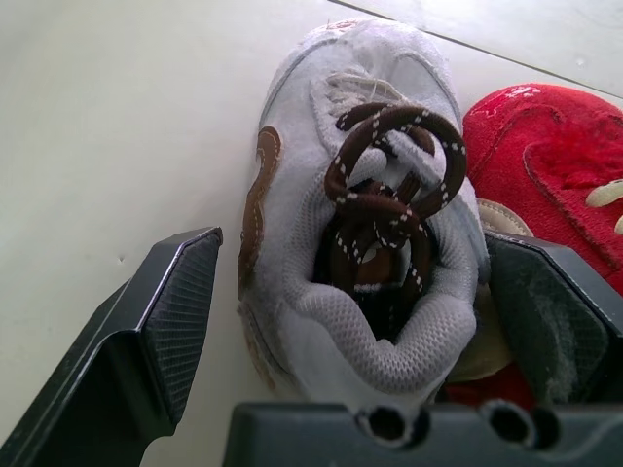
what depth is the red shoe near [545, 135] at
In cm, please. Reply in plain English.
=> About 11.5 centimetres.
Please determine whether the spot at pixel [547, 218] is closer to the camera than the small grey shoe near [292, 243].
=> no
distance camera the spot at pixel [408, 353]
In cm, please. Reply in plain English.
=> Somewhere near 6.8 centimetres.
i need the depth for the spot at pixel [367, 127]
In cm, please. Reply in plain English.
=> 7.3 centimetres, roughly.
